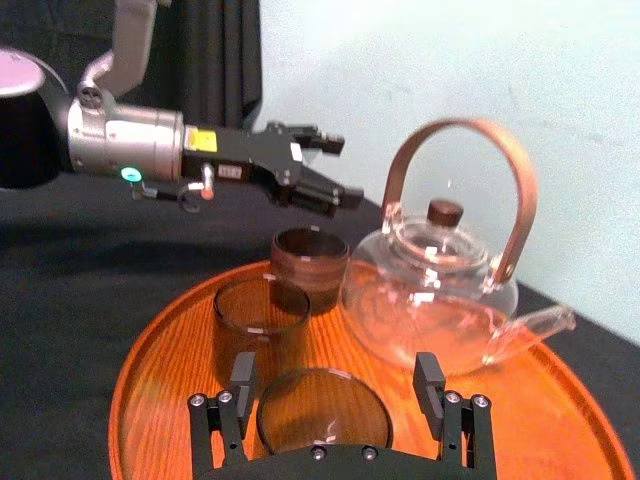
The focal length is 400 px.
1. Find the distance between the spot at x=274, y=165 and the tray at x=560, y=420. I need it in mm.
Measured in 3D, the distance from the spot at x=274, y=165 to the tray at x=560, y=420 is 295 mm.
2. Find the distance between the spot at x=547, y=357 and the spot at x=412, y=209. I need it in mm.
Measured in 3D, the distance from the spot at x=547, y=357 to the spot at x=412, y=209 is 344 mm.
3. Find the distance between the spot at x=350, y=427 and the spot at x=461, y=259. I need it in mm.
Measured in 3D, the distance from the spot at x=350, y=427 to the spot at x=461, y=259 is 151 mm.
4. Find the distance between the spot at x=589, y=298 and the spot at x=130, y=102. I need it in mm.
Measured in 3D, the distance from the spot at x=589, y=298 to the spot at x=130, y=102 is 966 mm.
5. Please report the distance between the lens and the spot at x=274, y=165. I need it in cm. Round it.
In this image, the depth of the spot at x=274, y=165 is roughly 33 cm.
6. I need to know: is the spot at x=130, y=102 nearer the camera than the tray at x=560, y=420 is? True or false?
false
